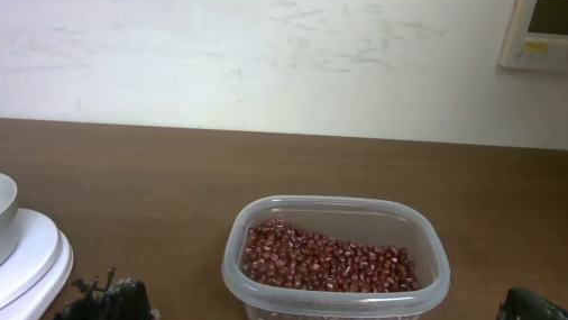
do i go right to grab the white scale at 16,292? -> no
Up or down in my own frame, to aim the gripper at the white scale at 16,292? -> Down.
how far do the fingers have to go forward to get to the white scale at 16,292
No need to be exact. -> 5 inches forward.
